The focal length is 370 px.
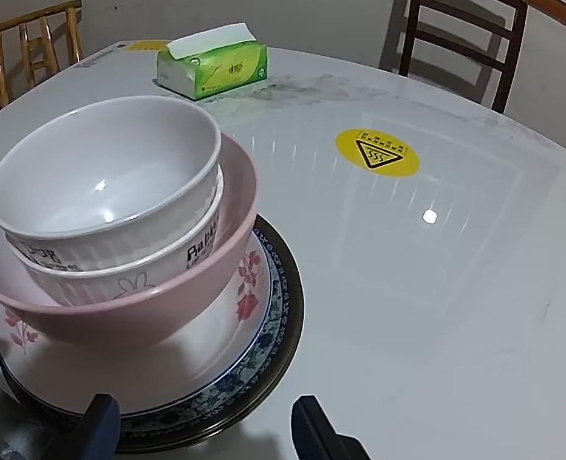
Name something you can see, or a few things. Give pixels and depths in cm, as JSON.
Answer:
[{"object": "wide pink bowl", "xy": [113, 319], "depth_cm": 12.3}, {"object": "ribbed white bowl", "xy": [150, 270], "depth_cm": 14.2}, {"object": "flowered plate", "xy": [247, 295], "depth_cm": 21.5}, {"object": "green tissue box", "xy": [214, 67], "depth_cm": 45.3}, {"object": "blue-patterned plate", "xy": [271, 331], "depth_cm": 20.4}, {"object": "yellow warning sticker", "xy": [378, 152], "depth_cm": 40.8}]

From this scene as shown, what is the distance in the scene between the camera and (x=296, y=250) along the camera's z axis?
28.4 cm

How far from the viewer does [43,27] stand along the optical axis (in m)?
1.071

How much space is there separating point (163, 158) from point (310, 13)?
1.122 m

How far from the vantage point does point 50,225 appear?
0.574 feet

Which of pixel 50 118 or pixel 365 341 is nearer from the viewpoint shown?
pixel 365 341

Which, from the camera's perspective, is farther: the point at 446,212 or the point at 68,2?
the point at 68,2

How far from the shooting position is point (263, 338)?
0.658 feet

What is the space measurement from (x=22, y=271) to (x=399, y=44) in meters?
1.231

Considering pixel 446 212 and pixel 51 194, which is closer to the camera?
pixel 51 194

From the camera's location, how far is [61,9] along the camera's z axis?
1.069 m

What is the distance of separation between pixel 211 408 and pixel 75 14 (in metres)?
1.516

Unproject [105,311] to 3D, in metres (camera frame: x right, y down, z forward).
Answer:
(-0.062, 0.028, 0.118)

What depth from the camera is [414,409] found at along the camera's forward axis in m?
0.202

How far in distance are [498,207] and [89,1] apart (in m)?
1.538

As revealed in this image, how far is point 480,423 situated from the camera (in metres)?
0.197

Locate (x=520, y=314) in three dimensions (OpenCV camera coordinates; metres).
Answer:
(0.205, 0.058, 0.265)

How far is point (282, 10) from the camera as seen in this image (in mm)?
1092
